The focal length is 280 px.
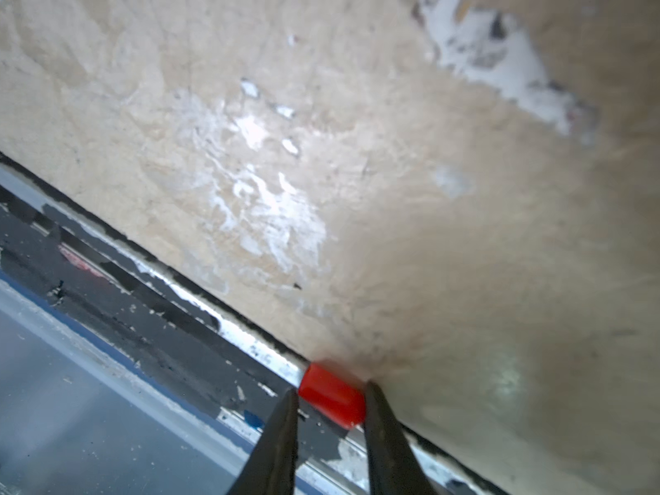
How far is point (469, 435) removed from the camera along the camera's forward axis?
8.8cm

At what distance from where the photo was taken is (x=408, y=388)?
88 mm

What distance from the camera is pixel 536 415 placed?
0.08m

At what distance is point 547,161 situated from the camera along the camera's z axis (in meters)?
0.05

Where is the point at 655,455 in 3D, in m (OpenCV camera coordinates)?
(0.084, 0.050, 0.072)

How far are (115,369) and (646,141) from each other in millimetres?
199

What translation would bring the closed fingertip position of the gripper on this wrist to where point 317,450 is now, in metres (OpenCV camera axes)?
(-0.006, 0.029, 0.021)

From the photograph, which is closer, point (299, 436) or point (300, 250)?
point (300, 250)

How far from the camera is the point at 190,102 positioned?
0.07 metres

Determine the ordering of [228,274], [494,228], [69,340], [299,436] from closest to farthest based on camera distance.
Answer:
[494,228]
[228,274]
[299,436]
[69,340]

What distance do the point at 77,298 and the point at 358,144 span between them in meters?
0.15

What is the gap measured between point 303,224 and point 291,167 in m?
0.01

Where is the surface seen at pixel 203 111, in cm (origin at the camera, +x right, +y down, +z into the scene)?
(-3.3, -3.3, 7.2)

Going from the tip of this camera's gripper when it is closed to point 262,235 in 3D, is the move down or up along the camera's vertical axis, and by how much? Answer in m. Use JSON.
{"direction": "up", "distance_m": 0.054}

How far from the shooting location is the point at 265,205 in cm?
7.8

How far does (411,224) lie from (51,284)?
163 millimetres

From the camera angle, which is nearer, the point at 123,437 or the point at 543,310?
the point at 543,310

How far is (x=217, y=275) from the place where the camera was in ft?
0.31

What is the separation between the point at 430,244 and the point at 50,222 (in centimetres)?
14.5

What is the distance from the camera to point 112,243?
0.344 feet

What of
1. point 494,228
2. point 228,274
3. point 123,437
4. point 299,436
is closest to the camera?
point 494,228

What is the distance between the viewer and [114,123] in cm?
8.2

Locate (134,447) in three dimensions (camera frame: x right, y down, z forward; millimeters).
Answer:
(-119, 114, 169)

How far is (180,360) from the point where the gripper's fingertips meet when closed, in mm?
70

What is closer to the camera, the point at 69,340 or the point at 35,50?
the point at 35,50

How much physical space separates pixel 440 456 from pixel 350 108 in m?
0.11

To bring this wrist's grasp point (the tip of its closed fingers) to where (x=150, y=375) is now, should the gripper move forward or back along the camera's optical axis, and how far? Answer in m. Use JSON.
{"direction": "forward", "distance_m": 0.035}
